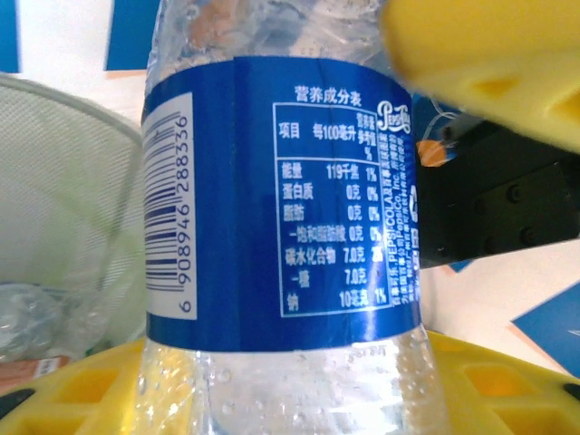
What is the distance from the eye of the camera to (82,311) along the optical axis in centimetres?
38.9

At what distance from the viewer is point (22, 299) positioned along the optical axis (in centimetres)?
31.4

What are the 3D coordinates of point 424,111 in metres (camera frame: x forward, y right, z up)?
(0.612, 0.231, 0.181)

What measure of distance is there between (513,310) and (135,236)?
0.644 m

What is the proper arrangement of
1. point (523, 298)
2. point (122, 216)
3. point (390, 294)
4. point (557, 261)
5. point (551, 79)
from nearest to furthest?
1. point (551, 79)
2. point (390, 294)
3. point (122, 216)
4. point (557, 261)
5. point (523, 298)

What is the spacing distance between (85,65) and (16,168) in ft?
1.095

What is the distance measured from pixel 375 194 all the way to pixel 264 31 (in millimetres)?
36

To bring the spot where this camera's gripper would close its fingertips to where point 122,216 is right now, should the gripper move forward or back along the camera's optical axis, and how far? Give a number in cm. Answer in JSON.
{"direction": "forward", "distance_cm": 23.7}

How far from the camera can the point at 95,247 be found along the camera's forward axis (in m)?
0.369

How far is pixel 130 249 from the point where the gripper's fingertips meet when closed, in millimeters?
292

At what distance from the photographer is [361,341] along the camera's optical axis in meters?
0.061

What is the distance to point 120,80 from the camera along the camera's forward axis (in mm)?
631

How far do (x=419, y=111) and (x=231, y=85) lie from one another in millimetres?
624

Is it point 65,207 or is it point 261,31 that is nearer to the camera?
point 261,31

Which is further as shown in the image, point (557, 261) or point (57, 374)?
point (557, 261)

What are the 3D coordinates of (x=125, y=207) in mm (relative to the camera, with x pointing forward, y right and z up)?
(324, -151, 8)

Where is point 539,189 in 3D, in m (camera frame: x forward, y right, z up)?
(0.115, 0.081, 0.009)

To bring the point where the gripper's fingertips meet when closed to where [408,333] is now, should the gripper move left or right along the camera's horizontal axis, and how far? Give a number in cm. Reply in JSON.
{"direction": "right", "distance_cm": 2.1}

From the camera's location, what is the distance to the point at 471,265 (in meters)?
0.651

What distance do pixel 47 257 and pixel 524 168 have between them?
441 millimetres

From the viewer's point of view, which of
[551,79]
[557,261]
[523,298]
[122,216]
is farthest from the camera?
[523,298]

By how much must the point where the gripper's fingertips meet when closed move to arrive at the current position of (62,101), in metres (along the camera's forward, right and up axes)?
(0.188, -0.184, 0.127)

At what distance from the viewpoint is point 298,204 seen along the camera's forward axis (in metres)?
0.060

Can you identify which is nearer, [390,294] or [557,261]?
[390,294]

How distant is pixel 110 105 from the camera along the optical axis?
0.653 metres

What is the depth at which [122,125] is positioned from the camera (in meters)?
0.291

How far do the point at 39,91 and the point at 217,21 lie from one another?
285mm
